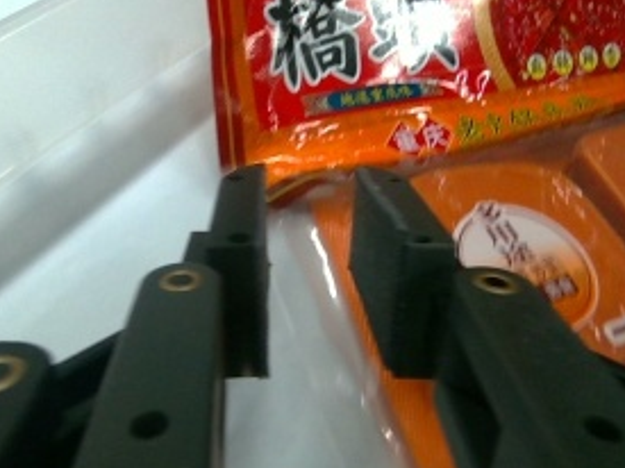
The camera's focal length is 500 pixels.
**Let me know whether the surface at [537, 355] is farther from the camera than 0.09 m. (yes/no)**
No

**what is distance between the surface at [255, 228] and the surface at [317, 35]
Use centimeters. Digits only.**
9

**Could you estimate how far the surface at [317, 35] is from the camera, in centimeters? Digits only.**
15

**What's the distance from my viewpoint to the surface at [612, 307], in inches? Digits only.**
5

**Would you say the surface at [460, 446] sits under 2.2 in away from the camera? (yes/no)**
No

